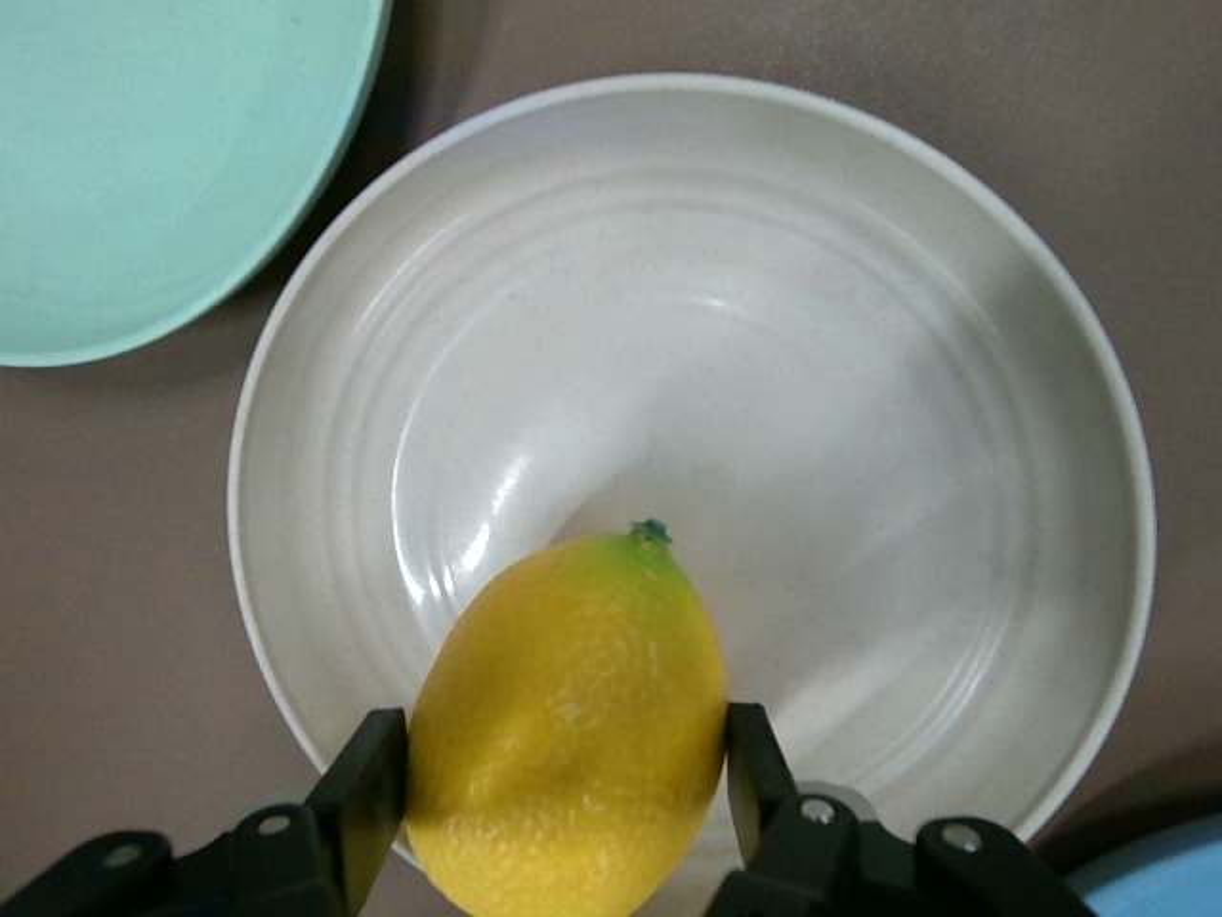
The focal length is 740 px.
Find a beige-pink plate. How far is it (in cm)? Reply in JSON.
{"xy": [860, 381], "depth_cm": 15.6}
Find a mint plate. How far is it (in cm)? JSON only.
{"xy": [155, 151], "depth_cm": 18.0}
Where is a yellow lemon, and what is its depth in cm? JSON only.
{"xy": [575, 736], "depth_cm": 12.2}
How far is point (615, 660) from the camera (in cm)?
12.9
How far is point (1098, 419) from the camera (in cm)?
13.6
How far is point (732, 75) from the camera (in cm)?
15.7
